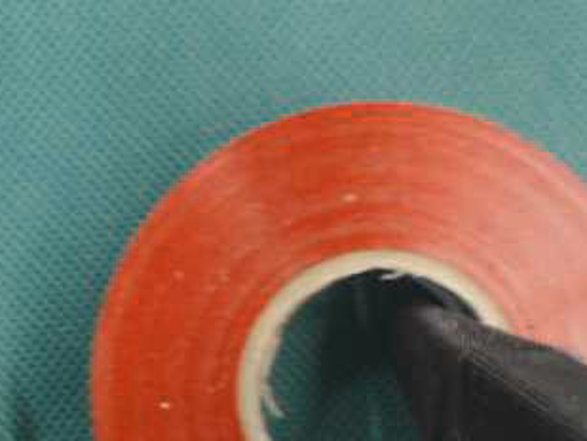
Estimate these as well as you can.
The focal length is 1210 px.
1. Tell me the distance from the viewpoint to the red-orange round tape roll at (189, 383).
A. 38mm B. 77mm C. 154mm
C
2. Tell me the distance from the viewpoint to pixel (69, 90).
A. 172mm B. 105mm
A
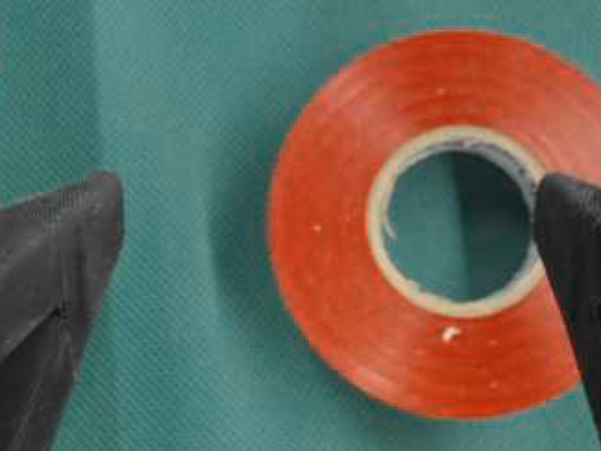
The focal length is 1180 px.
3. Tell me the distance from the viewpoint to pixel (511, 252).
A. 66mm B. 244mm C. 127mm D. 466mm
B
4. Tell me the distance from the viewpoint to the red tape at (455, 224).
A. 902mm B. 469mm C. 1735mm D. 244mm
D
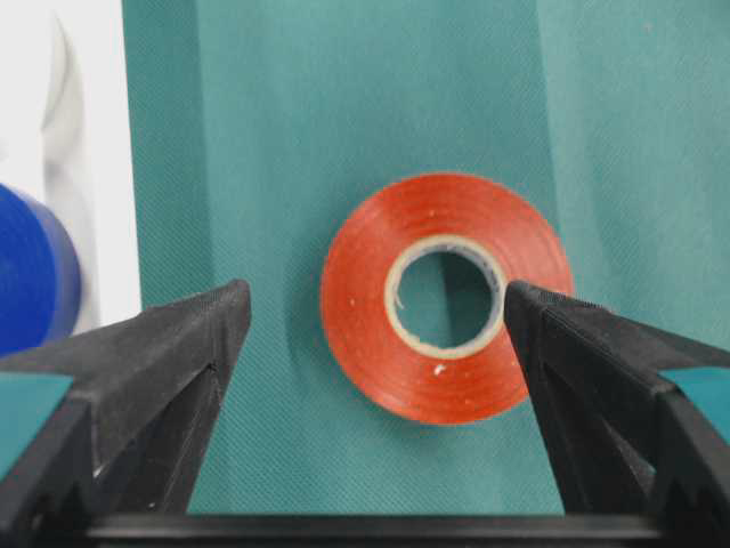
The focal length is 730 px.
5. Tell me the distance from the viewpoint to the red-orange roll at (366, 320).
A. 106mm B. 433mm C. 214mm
C
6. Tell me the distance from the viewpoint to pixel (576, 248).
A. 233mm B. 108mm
A
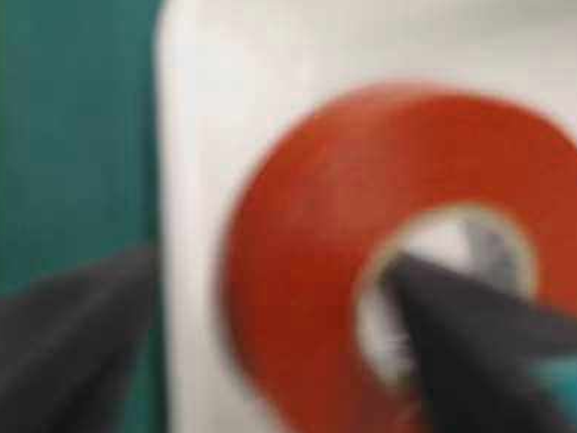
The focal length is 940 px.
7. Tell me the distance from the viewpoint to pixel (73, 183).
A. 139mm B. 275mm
B
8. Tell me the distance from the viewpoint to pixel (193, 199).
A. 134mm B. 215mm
B
